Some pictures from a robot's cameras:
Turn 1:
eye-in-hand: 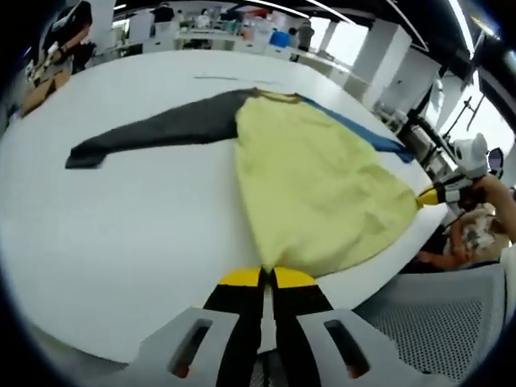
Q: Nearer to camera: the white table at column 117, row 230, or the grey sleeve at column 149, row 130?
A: white table
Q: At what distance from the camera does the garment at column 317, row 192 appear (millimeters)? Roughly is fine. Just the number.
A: 218
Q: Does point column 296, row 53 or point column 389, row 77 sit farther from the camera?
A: point column 389, row 77
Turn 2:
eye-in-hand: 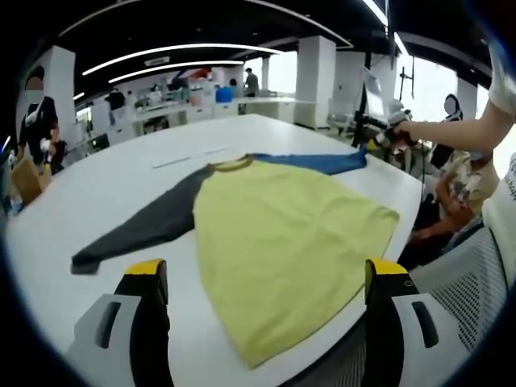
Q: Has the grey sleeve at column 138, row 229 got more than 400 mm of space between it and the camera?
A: nope
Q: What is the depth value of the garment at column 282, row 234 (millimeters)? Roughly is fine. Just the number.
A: 264
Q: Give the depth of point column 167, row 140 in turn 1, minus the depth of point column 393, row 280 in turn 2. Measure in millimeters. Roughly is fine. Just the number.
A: 156
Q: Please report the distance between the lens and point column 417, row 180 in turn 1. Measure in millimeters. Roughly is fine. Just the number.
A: 356
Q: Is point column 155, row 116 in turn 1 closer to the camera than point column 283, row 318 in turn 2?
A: nope
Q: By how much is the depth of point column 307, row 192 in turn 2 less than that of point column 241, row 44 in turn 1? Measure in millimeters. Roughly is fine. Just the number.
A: 1292
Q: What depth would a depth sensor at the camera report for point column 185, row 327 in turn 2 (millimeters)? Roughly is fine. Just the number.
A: 134
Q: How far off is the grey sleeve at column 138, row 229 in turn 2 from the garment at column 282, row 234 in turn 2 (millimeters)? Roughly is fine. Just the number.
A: 256
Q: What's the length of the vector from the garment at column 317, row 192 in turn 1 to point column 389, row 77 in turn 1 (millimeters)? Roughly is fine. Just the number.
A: 4448
